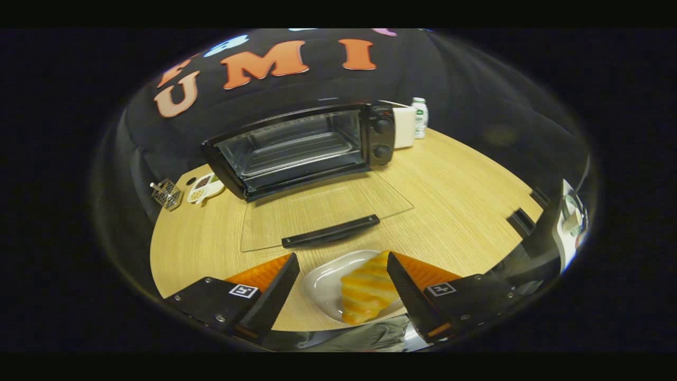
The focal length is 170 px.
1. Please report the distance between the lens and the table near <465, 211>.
Around 28.2 cm
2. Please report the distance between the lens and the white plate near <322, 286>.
Around 22.2 cm
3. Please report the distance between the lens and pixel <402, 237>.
Around 26.7 cm
